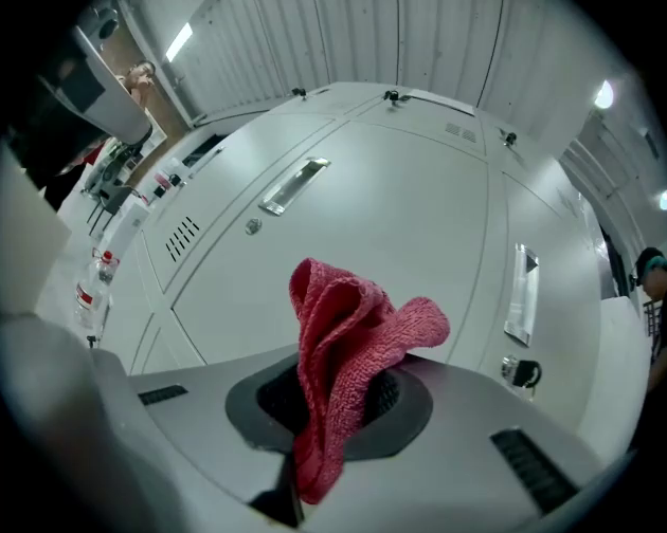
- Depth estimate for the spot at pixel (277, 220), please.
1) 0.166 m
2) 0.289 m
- 1)
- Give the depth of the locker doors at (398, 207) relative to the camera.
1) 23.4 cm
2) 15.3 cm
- 2)
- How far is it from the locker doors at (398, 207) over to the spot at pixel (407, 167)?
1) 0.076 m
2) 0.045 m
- 1)
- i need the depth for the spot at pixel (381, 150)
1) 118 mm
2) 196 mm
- 2)
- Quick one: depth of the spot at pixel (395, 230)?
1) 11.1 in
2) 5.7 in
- 2)
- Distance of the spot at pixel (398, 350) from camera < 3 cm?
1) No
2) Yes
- 1)
